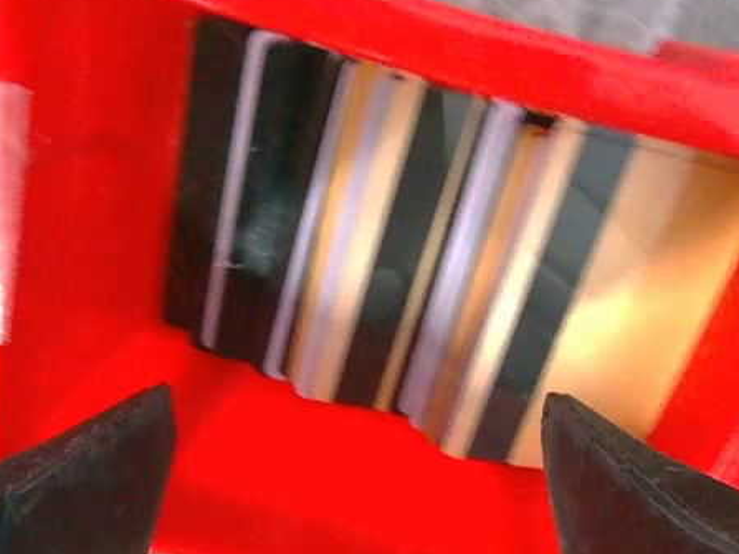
[request] Please tell me the depth of the wall @ (328, 534) as seen from the camera.
[A] 24.8 centimetres
[B] 17.6 centimetres
[reply] B
[request] Quick one: depth of point (503, 295)?
[A] 18.1 centimetres
[B] 7.4 centimetres
[C] 11.5 centimetres
[reply] A
[request] need distance point (503, 295) to point (496, 323)
[reply] 0.8 centimetres.
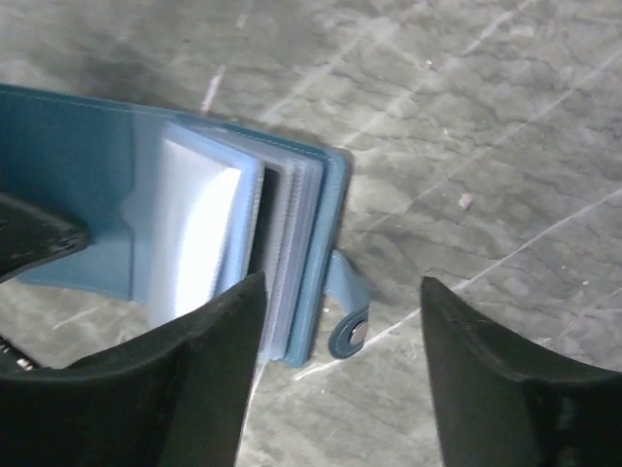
[request] Please tell me the depth of the snap strap @ (350, 330) as seen from the camera.
[A] 11.1 centimetres
[B] 3.7 centimetres
[C] 19.4 centimetres
[D] 6.4 centimetres
[reply] C
[request] Quick one: depth of point (524, 126)?
[A] 10.5 centimetres
[B] 14.7 centimetres
[reply] B
[request] need distance point (221, 190) to point (524, 126)
[A] 1.1 centimetres
[B] 2.4 centimetres
[C] 5.3 centimetres
[D] 11.5 centimetres
[reply] D
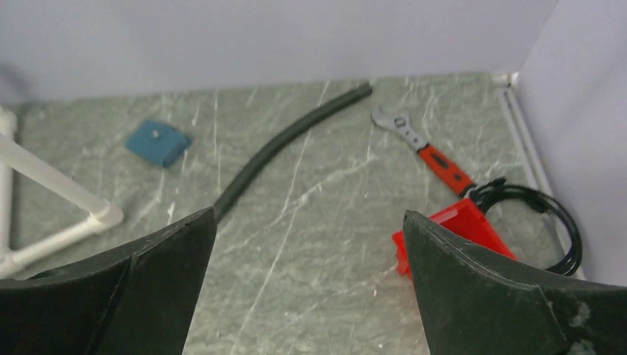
[request] Please tell me the depth of the red-handled wrench @ (423, 148) as seen from the camera.
[A] 88.6 centimetres
[B] 56.1 centimetres
[reply] B
[request] Quick one: depth of point (214, 102)?
[A] 119.7 centimetres
[B] 212.1 centimetres
[C] 67.5 centimetres
[D] 38.1 centimetres
[reply] C
[request] need distance the red-handled wrench @ (423, 148) to point (80, 299)
[A] 55.1 centimetres
[B] 32.1 centimetres
[reply] A
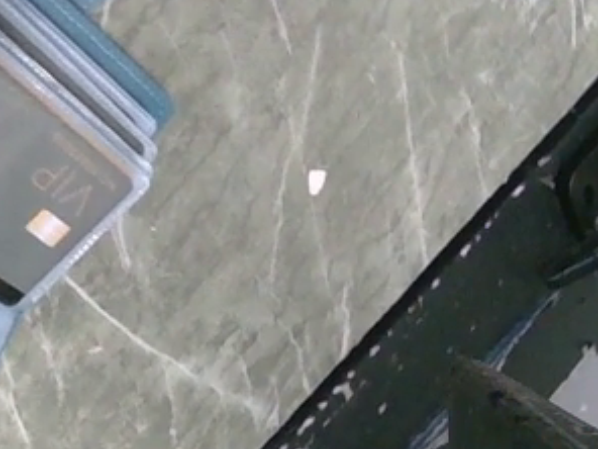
[request] Please tell me the depth of point (554, 298) as seen from the camera.
[A] 63.0 centimetres
[B] 20.4 centimetres
[C] 29.7 centimetres
[D] 43.3 centimetres
[reply] D
[request] Quick one: depth of point (108, 443)?
[A] 11.4 centimetres
[B] 18.7 centimetres
[C] 30.6 centimetres
[D] 50.0 centimetres
[reply] C
[request] need distance point (178, 225) to point (108, 443)
[A] 8.3 centimetres
[B] 16.6 centimetres
[reply] A
